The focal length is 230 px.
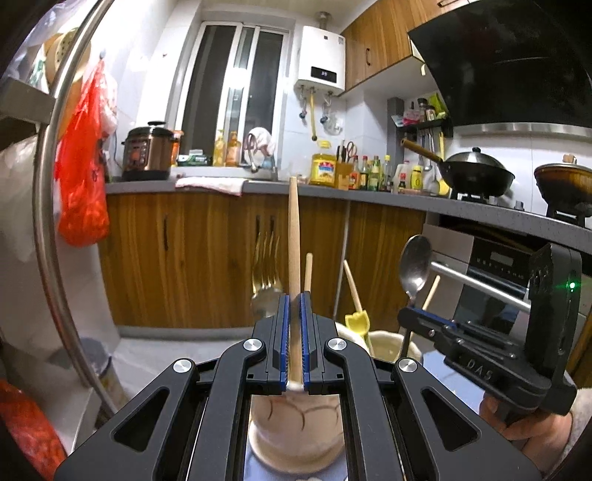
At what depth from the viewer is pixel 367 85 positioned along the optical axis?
1179 millimetres

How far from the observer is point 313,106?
1424mm

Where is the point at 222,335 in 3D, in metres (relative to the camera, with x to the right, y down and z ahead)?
(-0.380, 0.460, 1.057)

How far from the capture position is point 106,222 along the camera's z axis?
0.601m

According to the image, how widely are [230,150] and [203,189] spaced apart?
0.698 metres

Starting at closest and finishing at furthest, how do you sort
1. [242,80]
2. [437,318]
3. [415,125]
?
[437,318]
[415,125]
[242,80]

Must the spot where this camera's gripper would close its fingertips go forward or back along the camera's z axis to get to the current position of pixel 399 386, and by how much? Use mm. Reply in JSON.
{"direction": "back", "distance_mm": 71}

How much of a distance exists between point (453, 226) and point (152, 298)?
1.250 m

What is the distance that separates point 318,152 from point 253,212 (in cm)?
78.4

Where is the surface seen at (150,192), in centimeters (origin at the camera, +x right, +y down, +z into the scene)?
(-60.1, -21.6, 77.8)

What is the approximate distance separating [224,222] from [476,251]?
2.993 feet

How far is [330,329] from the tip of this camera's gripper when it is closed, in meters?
0.040

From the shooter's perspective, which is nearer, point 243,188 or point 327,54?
point 243,188

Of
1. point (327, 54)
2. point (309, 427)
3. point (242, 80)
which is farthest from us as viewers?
point (242, 80)

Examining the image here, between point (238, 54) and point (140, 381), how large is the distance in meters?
2.196

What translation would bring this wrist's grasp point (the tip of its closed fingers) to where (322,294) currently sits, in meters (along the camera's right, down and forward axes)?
(0.137, 0.224, 1.040)

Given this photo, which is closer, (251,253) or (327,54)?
(251,253)

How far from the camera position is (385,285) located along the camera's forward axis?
2.719 feet

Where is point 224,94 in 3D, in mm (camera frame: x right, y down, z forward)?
(-539, -1120, 1371)

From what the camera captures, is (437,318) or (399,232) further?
(399,232)

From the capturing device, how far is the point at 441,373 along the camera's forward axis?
280mm

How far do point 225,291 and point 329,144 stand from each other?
1.109 meters

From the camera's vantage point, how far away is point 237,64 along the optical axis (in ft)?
4.360

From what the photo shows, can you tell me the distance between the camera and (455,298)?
52.0cm

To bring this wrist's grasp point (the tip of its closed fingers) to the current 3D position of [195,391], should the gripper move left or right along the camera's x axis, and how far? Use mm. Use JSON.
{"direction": "left", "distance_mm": 35}

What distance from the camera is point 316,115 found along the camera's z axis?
1454mm

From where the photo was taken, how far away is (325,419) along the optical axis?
119 mm
